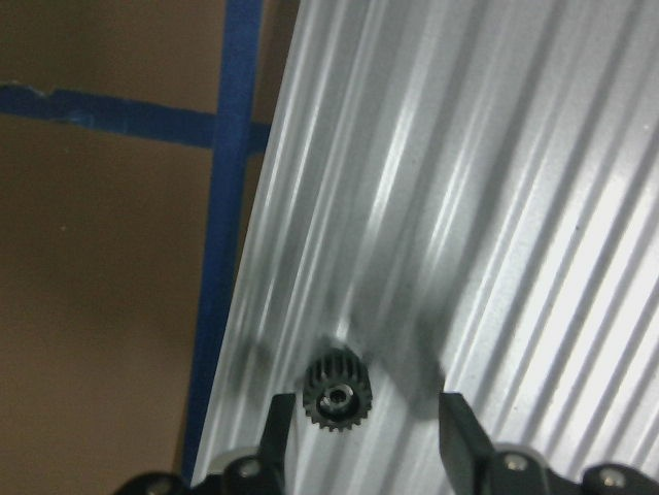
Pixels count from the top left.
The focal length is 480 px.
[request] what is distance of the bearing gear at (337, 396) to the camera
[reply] That's 14.7 centimetres.
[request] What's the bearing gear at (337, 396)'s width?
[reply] It measures about 2.0 centimetres.
